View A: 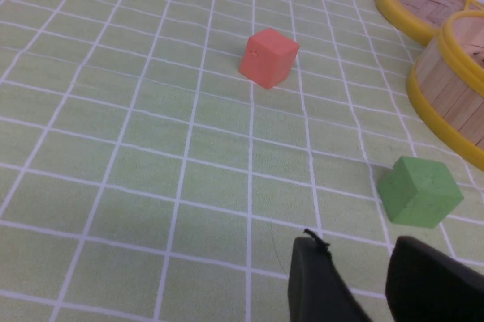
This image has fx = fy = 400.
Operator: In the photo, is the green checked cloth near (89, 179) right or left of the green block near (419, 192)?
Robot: left
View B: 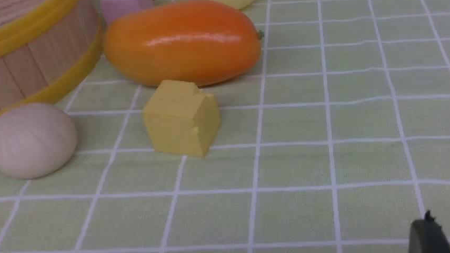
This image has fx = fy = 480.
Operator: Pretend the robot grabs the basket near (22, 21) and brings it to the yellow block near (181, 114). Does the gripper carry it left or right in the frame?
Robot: right
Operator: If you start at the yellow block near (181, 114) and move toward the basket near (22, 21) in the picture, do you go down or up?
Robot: up
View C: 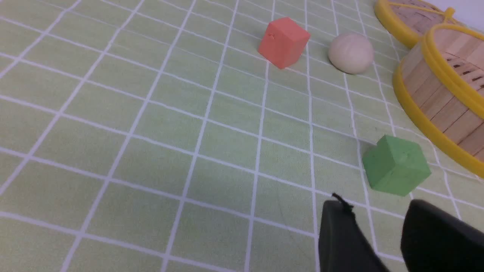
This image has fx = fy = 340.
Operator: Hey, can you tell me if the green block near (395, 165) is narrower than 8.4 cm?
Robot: Yes
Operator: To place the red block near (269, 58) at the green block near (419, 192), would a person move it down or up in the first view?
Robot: down
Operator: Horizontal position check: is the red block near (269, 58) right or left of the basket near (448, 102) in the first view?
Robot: left
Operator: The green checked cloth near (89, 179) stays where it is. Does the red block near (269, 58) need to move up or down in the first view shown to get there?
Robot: down
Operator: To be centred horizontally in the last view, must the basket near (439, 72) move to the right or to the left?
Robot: left
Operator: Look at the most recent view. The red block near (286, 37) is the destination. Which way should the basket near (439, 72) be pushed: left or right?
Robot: left
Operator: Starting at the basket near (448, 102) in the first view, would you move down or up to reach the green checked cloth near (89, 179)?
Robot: down
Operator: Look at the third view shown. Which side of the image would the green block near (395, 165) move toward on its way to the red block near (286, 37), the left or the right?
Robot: left
